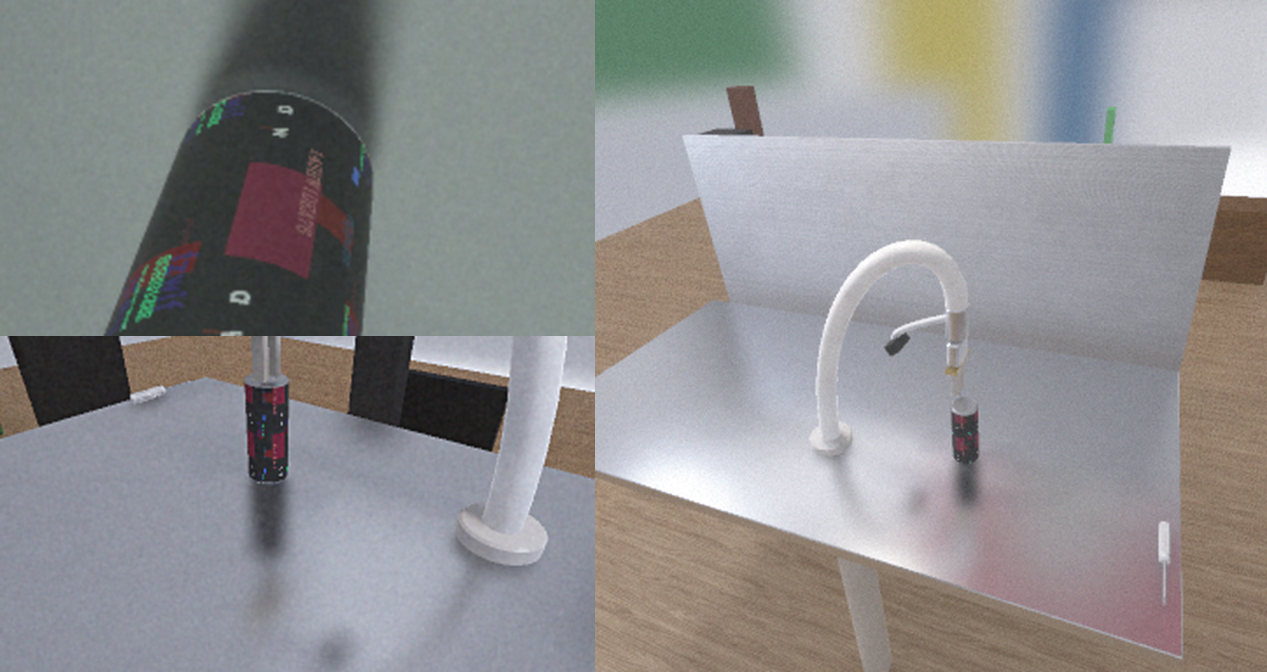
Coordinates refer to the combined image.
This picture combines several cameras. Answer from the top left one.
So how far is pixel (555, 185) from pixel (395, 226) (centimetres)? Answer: I get 4.6 cm.
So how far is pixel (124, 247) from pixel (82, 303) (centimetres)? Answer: I get 2.8 cm.
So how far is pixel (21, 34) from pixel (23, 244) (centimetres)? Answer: I get 6.8 cm.
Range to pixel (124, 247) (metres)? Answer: 0.278 m.
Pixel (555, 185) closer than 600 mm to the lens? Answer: yes
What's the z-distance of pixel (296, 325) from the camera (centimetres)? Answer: Around 17.2 cm.
